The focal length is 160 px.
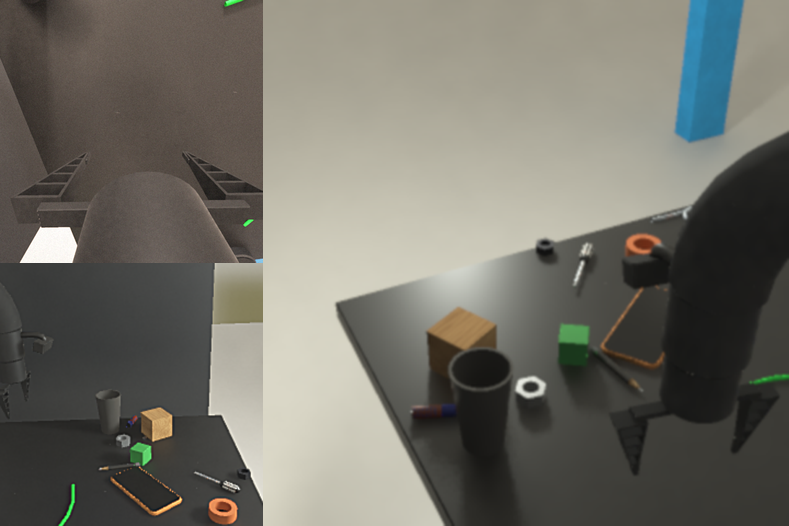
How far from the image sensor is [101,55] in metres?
0.239

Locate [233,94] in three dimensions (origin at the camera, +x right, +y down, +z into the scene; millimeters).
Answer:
(164, -60, 260)

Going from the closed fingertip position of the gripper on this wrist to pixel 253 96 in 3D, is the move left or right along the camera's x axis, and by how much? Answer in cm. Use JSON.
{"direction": "right", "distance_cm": 19.2}

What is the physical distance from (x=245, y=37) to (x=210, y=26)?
2.20 inches

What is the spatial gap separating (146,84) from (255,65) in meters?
0.169

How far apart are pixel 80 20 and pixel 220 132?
10.99 inches

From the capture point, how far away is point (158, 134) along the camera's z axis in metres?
0.282

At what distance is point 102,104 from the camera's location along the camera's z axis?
0.263 metres

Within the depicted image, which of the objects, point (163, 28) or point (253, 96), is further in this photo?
point (253, 96)

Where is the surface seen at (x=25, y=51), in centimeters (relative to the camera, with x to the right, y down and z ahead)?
(-15.4, -11.7, 23.6)

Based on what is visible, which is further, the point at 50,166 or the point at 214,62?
the point at 50,166

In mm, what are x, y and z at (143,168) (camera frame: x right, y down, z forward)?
(23, 70, 305)

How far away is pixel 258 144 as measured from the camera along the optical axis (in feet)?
0.956

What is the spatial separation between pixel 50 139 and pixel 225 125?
12.02 inches

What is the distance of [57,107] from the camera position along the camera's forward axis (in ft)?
0.866

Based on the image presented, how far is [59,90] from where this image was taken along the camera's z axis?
25.5 centimetres

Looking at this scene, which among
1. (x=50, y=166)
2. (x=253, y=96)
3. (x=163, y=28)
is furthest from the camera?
(x=50, y=166)

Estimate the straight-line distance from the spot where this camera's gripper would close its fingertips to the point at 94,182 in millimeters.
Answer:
187

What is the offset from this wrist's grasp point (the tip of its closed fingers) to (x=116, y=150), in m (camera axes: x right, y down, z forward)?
(-0.032, 0.012, 0.130)

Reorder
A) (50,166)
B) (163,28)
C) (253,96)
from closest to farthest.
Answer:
(163,28) → (253,96) → (50,166)

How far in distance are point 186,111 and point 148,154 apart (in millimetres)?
100

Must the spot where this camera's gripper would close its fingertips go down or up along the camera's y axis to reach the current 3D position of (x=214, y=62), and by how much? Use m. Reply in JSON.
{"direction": "up", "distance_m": 0.127}

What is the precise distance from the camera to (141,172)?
2.97 inches

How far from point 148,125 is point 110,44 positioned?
0.136 meters

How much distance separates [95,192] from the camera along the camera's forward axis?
0.322 meters

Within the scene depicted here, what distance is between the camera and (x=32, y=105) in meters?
0.263

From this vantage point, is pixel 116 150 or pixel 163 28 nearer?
pixel 163 28
